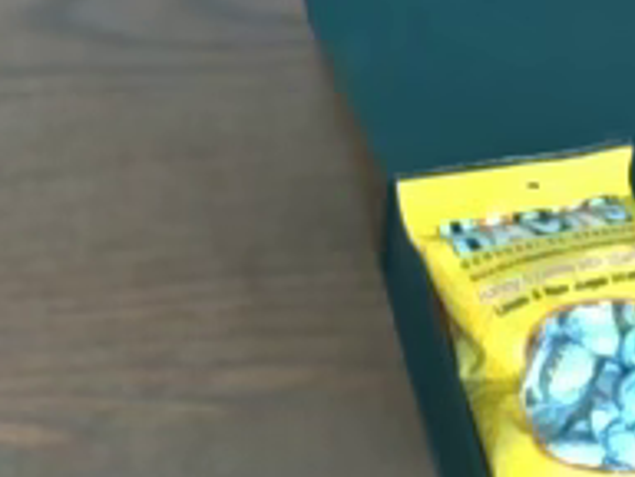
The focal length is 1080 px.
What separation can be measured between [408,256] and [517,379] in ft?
0.249

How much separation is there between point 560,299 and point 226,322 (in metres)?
0.171

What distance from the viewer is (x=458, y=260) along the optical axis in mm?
443

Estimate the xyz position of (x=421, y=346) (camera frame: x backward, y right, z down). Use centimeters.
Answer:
(-47.9, 4.7, 4.8)

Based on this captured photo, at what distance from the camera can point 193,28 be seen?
61.3 centimetres

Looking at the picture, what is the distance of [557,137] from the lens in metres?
0.482

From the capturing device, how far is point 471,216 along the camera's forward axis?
456 mm

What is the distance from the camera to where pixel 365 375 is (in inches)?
20.22

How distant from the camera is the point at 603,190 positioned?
1.565 ft

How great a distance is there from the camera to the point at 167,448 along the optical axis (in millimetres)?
498

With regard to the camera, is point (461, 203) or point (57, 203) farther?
point (57, 203)

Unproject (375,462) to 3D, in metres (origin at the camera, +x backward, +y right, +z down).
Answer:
(-0.493, 0.027, 0.103)

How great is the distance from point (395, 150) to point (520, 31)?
0.130 meters

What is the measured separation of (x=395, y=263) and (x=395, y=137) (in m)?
0.058

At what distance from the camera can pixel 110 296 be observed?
535 mm

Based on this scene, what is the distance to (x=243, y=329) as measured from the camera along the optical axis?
1.725ft

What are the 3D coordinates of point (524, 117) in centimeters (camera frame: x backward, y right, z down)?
(-49.8, 9.6, -5.6)

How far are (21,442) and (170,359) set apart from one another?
7.8 cm

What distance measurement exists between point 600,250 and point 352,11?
22.6 centimetres
